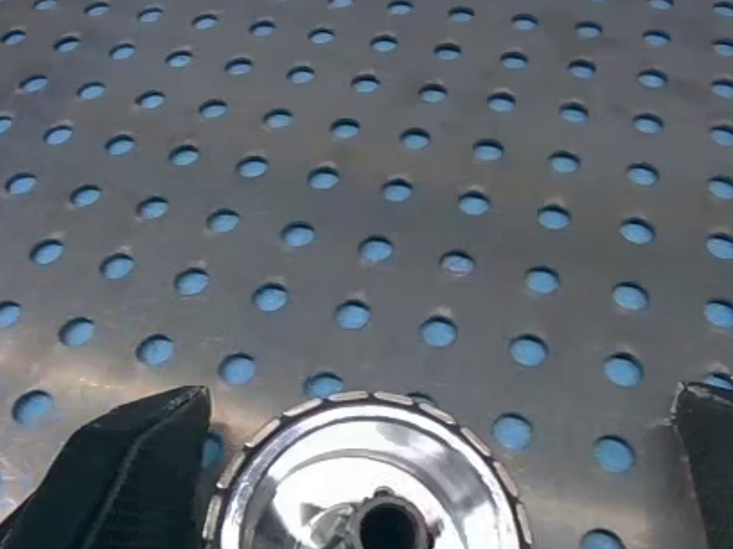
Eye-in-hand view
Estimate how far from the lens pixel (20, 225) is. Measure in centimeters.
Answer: 14.1
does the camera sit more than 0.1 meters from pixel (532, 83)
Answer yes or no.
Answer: Yes
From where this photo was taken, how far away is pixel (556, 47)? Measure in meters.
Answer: 0.173
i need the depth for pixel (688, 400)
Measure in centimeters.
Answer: 9.8
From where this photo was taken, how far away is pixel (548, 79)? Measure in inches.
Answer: 6.5
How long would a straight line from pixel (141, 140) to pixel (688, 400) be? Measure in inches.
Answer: 4.7
